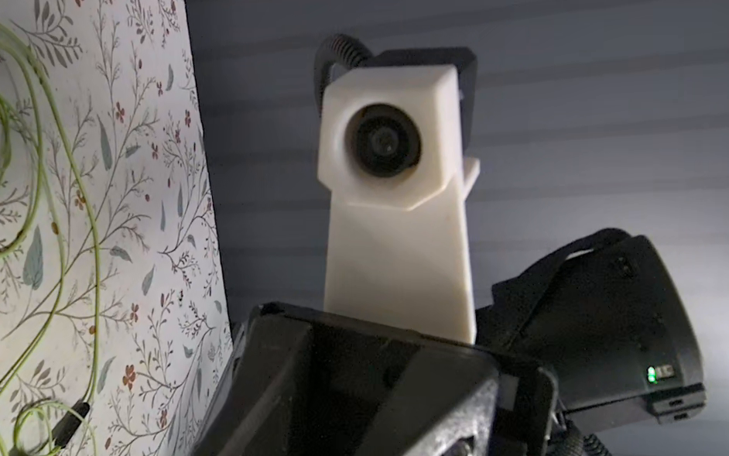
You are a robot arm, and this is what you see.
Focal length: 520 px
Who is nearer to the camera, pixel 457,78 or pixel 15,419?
Pixel 457,78.
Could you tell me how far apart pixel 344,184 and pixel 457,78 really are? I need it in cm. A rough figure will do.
4 cm.
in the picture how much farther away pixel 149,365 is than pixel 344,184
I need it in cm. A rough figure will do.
24 cm.
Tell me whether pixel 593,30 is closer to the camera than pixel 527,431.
No.
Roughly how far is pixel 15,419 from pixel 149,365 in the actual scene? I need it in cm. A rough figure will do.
17 cm.
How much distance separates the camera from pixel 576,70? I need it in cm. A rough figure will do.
60 cm.
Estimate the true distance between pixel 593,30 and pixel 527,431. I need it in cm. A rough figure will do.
51 cm.
